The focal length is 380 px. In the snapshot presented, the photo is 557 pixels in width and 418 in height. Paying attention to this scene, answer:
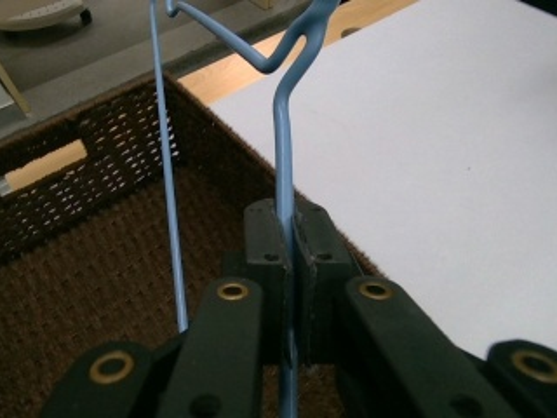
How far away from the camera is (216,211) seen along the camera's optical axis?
0.383 m

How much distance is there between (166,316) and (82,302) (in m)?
0.078

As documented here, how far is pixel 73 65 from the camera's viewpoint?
57.05 inches

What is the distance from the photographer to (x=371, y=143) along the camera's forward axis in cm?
45.6

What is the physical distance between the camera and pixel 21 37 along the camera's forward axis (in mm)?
1539

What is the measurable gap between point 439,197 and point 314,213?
0.350 meters

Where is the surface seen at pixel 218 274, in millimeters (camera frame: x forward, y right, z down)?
(344, -56, 60)

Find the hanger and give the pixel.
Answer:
(281, 157)

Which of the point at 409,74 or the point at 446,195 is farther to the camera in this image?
the point at 409,74

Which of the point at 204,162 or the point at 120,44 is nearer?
the point at 204,162

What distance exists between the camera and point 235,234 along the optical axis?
37.0 centimetres

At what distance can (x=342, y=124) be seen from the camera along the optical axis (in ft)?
1.551

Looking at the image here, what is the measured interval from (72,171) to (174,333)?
174 mm

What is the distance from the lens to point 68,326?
1.017 ft

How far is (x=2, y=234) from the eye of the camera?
1.045ft

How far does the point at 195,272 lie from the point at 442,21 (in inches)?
21.77

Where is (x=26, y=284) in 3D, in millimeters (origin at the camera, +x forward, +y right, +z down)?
(328, -233, 70)

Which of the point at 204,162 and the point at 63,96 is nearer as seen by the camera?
the point at 204,162
